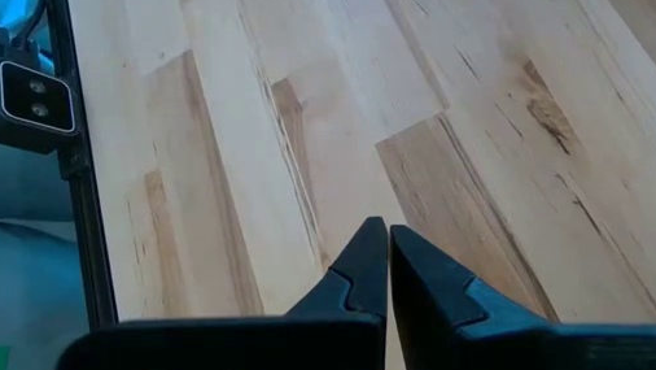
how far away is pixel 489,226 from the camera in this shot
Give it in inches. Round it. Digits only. 8
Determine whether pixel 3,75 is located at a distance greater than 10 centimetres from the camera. yes
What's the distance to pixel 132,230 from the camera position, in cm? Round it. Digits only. 27
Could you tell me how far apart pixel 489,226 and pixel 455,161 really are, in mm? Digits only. 35
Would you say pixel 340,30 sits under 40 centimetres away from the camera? yes
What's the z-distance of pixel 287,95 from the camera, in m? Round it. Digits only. 0.25
